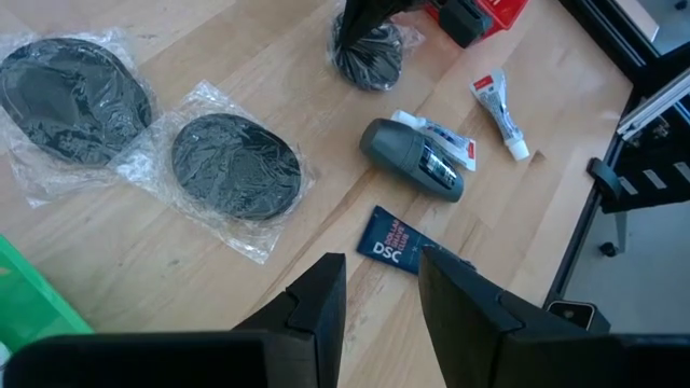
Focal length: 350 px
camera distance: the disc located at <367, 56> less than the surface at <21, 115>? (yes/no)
no
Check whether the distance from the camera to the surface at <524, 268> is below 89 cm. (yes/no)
yes
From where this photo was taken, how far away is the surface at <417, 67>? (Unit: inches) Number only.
14.7
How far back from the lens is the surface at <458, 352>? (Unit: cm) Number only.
7.6
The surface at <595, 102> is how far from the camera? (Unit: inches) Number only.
18.9
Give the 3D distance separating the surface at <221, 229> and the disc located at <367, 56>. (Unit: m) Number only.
0.209
